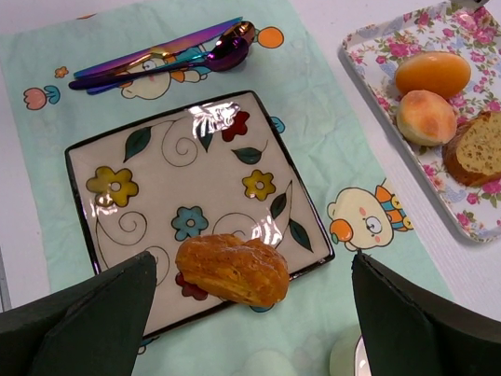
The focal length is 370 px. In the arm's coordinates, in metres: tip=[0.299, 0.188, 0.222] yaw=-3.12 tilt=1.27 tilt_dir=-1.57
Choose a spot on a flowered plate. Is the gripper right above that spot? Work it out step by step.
Flowered plate: at (204, 168)
Spot straight below the gripper: (244, 321)
Offset right in the picture ≈ -0.047 m
Offset up in the picture ≈ 0.152 m
Picture right, in the arm's axes = (cos(yaw), sin(yaw)) = (cos(-3.12), sin(-3.12)) = (-1.000, -0.022)
Picture up, in the arm's axes = (-sin(yaw), cos(yaw)) = (0.022, -1.000)
Move = offset right × picture right + offset up × picture up = -0.047 × (-1.000, -0.022) + 0.152 × (0.022, -1.000) = (0.050, -0.151) m
New position = tip + move = (0.299, 0.188) + (0.050, -0.151) = (0.349, 0.037) m
Distance to move = √(0.050² + (-0.151)²) = 0.159 m
Lined up (within 0.02 m)? 0.159 ≥ 0.02, so no
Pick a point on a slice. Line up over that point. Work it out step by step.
Slice: at (494, 145)
Spot straight below the gripper: (244, 321)
Offset right in the picture ≈ 0.265 m
Offset up in the picture ≈ 0.185 m
Picture right, in the arm's axes = (cos(yaw), sin(yaw)) = (cos(-3.12), sin(-3.12)) = (-1.000, -0.022)
Picture up, in the arm's axes = (-sin(yaw), cos(yaw)) = (0.022, -1.000)
Move = offset right × picture right + offset up × picture up = 0.265 × (-1.000, -0.022) + 0.185 × (0.022, -1.000) = (-0.261, -0.191) m
New position = tip + move = (0.299, 0.188) + (-0.261, -0.191) = (0.038, -0.003) m
Distance to move = √((-0.261)² + (-0.191)²) = 0.323 m
Lined up to begin with (within 0.02 m)? 0.323 ≥ 0.02, so no
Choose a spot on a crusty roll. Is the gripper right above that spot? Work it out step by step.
Crusty roll: at (427, 121)
Spot straight below the gripper: (244, 321)
Offset right in the picture ≈ 0.183 m
Offset up in the picture ≈ 0.198 m
Picture right, in the arm's axes = (cos(yaw), sin(yaw)) = (cos(-3.12), sin(-3.12)) = (-1.000, -0.022)
Picture up, in the arm's axes = (-sin(yaw), cos(yaw)) = (0.022, -1.000)
Move = offset right × picture right + offset up × picture up = 0.183 × (-1.000, -0.022) + 0.198 × (0.022, -1.000) = (-0.179, -0.202) m
New position = tip + move = (0.299, 0.188) + (-0.179, -0.202) = (0.120, -0.014) m
Distance to move = √((-0.179)² + (-0.202)²) = 0.270 m
Lined up (within 0.02 m)? 0.270 ≥ 0.02, so no
